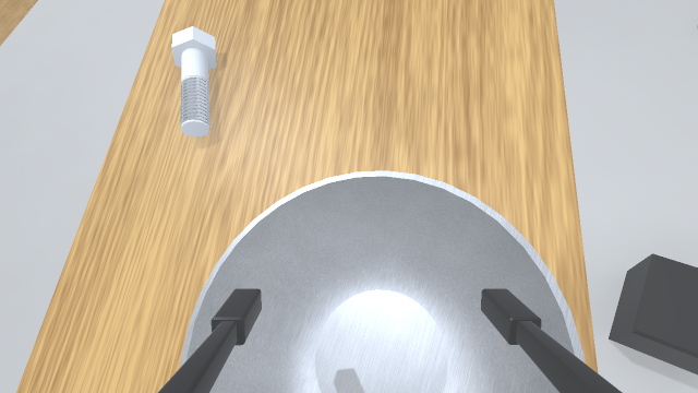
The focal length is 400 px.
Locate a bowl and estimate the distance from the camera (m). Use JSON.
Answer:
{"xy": [381, 293], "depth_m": 0.213}

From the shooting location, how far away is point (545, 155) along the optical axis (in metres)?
0.222

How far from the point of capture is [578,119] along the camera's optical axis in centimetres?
22.5

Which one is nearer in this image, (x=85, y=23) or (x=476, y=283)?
(x=476, y=283)

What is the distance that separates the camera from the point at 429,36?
278 millimetres

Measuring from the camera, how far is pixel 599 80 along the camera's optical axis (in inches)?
9.10

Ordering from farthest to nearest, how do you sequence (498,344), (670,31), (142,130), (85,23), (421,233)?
(85,23), (142,130), (670,31), (421,233), (498,344)

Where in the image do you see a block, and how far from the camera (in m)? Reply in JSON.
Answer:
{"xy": [660, 311], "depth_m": 0.152}

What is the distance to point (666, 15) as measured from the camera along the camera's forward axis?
0.235 m

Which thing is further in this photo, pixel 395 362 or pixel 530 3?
pixel 530 3

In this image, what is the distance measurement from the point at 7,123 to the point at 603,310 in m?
0.495

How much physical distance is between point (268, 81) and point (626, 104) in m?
0.232

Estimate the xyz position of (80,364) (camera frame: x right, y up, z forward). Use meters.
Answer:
(-0.169, -0.105, 0.252)

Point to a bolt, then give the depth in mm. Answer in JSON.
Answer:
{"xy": [194, 78], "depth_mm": 293}

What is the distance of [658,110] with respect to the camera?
21.5 centimetres

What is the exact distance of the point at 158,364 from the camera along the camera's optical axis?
23.7cm

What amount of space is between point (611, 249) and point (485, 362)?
0.272 feet

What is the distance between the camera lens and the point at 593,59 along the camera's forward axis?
0.237 m

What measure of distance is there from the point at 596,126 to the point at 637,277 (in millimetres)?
91

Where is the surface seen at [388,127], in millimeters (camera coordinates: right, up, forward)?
(26, 45, 258)
